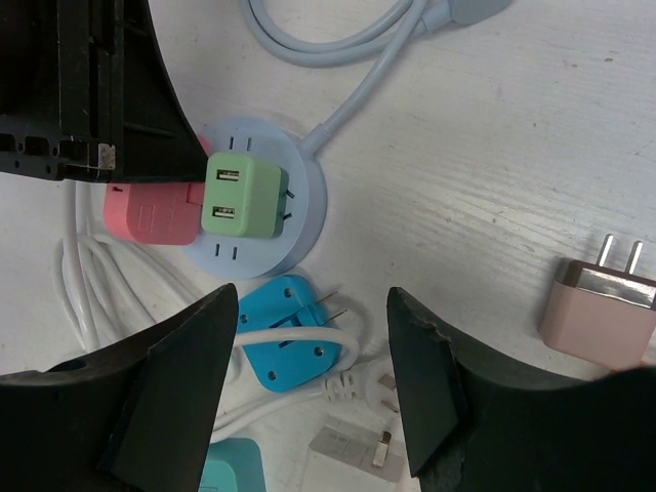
Please determine whether the point at <204, 173> is closer to the camera than the point at <136, 16>.
no
Depth of the point at <258, 198> from the viewer? Answer in a sentence.
That's 19.6 centimetres.
Is the point at <96, 327> more in the foreground than the point at <393, 32>?
no
i need the depth for the point at <272, 215>
Answer in a sentence.
I'd say 21.0 centimetres.
